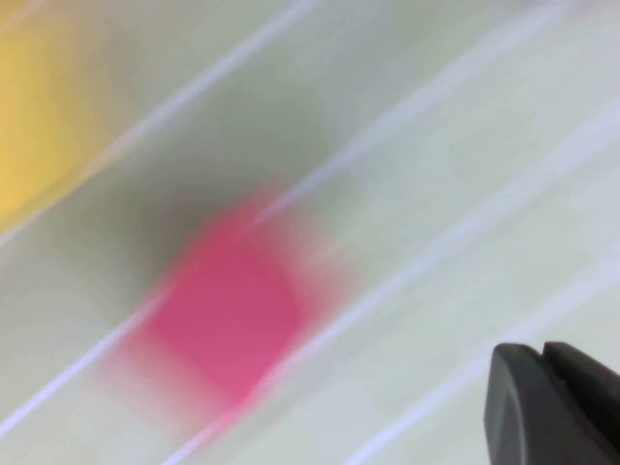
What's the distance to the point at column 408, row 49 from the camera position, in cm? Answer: 19.2 cm
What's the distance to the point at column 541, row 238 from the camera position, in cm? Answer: 21.0 cm
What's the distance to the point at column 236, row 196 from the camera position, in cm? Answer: 19.0 cm
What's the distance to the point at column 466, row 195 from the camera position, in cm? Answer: 20.4 cm
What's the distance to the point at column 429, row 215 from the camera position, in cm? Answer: 20.3 cm
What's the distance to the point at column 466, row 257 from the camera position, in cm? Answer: 20.6 cm
